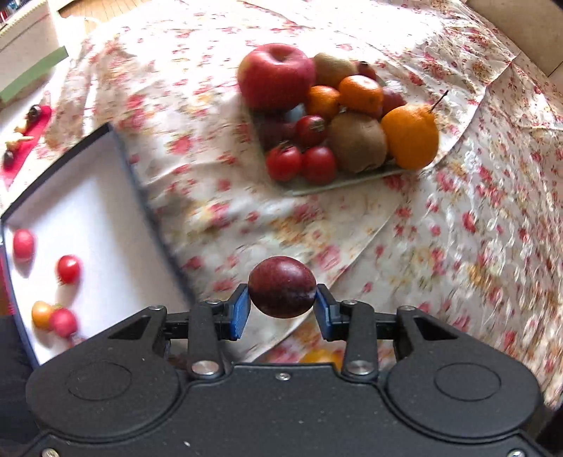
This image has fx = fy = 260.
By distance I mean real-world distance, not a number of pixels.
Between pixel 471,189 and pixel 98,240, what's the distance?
about 42.8 centimeters
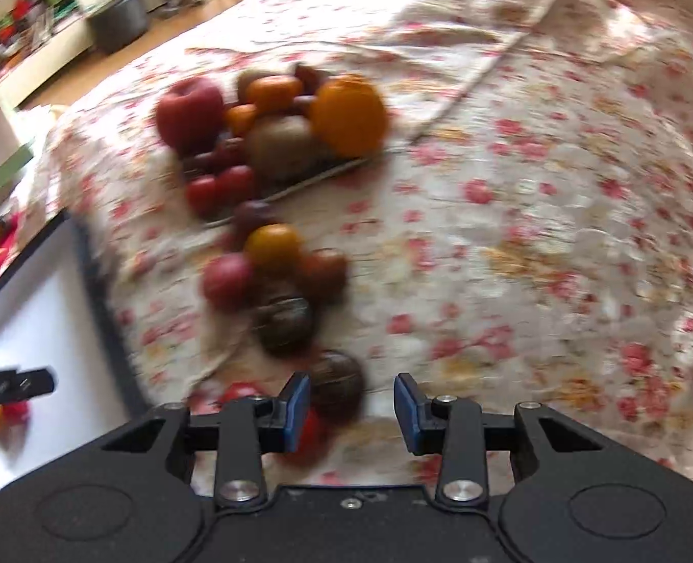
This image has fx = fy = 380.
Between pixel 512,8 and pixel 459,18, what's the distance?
about 10.9 centimeters
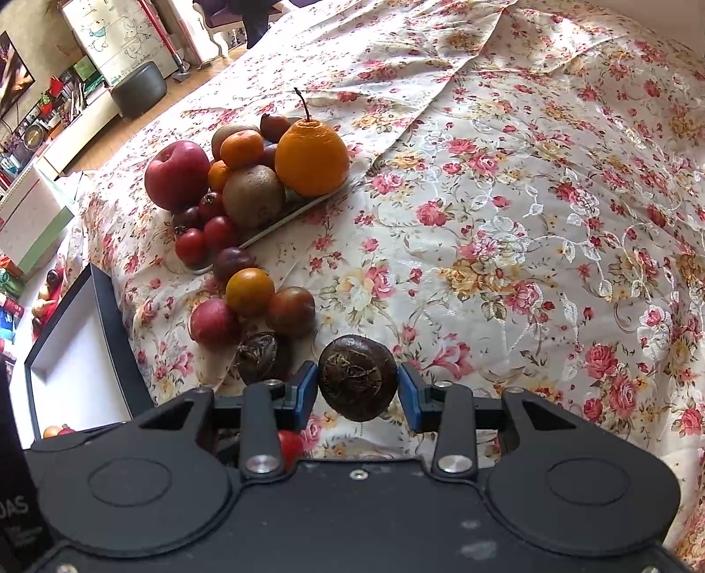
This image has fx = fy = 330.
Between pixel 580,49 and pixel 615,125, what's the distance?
about 14.0 centimeters
